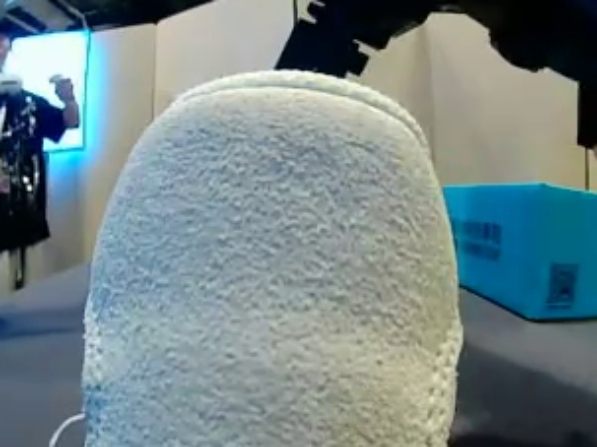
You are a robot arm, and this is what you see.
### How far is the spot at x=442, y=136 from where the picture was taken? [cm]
187

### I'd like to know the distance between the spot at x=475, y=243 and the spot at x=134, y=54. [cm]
199

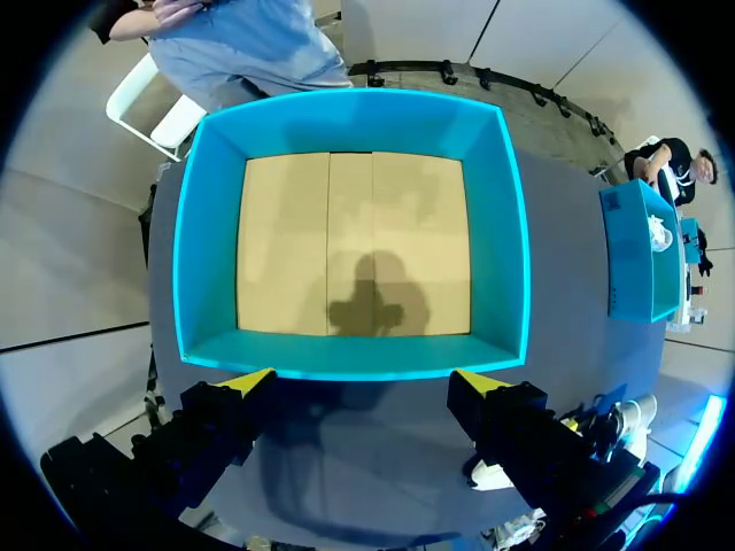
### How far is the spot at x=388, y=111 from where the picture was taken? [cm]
24

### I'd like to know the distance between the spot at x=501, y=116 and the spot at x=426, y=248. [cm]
21

